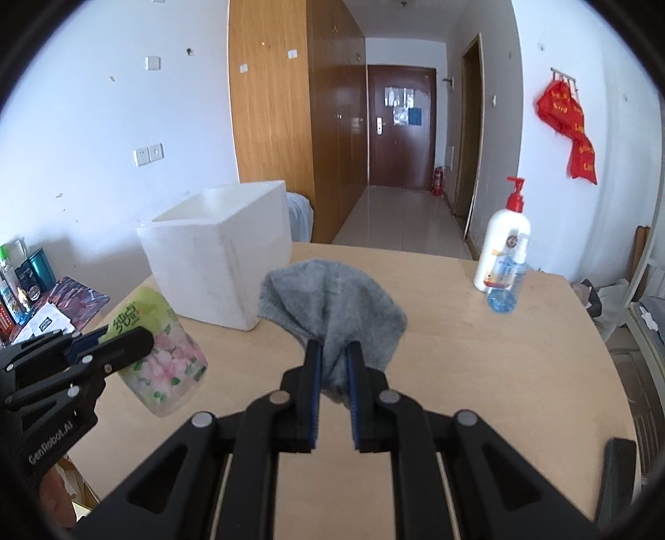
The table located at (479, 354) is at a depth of 277 millimeters.
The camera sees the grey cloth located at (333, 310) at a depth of 119 millimeters.
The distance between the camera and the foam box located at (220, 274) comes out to 276 millimeters.
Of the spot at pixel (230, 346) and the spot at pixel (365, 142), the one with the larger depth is the spot at pixel (365, 142).
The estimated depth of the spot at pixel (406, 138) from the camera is 3260 millimeters.
